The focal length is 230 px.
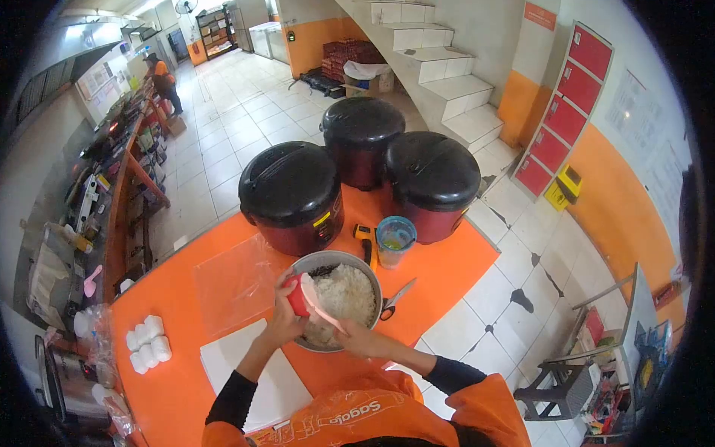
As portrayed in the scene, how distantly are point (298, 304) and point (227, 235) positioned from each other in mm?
462

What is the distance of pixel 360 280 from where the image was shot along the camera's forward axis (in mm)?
534

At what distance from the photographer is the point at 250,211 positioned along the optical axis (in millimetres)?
499

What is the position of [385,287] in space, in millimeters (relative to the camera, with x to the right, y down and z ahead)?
(78, 172, 613)

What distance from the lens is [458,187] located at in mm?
570

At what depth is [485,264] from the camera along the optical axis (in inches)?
25.03

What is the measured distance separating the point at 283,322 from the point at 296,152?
36.6 cm

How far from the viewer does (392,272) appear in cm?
62.8

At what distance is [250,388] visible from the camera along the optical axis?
308 mm

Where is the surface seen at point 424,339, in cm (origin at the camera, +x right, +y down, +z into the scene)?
(43.0, 72.7, 128.3)

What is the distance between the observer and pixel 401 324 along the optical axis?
0.561 m

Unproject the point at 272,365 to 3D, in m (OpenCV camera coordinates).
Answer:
(-0.221, 0.380, 0.502)

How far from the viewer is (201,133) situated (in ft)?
7.590

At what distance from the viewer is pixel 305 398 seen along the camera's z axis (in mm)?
445
